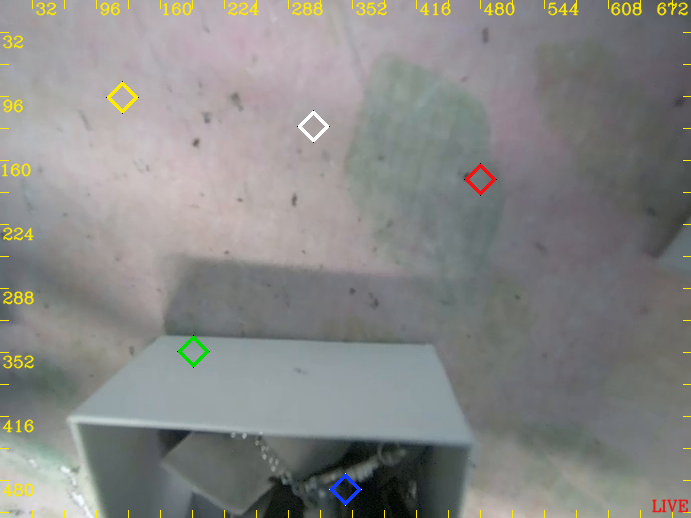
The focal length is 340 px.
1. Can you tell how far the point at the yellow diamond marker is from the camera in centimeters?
approximately 7.4 cm
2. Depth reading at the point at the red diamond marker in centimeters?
approximately 7.6 cm
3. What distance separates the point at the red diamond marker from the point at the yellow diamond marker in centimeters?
approximately 8.1 cm
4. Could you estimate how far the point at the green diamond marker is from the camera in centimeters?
approximately 8.1 cm
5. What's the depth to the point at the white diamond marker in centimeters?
approximately 7.4 cm
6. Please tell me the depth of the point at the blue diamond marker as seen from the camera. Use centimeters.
approximately 7.8 cm
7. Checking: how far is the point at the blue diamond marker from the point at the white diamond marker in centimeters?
approximately 7.8 cm
